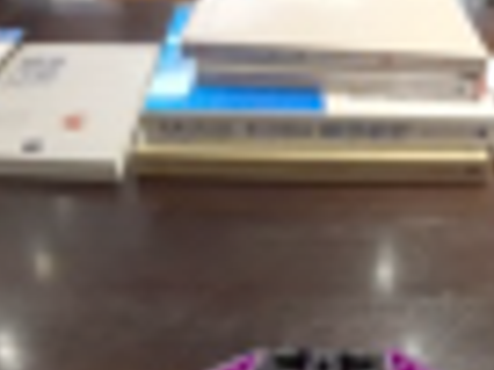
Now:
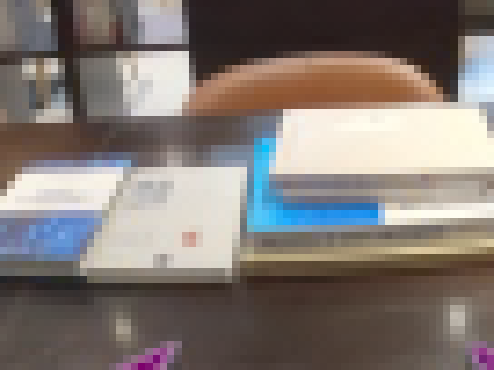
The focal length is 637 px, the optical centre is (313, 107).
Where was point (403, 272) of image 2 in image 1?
[347, 183]
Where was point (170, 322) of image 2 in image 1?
[32, 229]
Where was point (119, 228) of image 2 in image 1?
out of view
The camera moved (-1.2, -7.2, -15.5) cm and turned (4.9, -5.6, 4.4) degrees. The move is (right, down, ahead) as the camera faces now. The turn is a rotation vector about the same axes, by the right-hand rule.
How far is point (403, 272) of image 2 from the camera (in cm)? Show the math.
Same point in image 1: (347, 183)
Lens distortion: too large to triangulate
Depth ≈ 62.4 cm
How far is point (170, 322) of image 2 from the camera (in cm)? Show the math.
Same point in image 1: (32, 229)
Lens distortion: too large to triangulate
Depth ≈ 56.8 cm
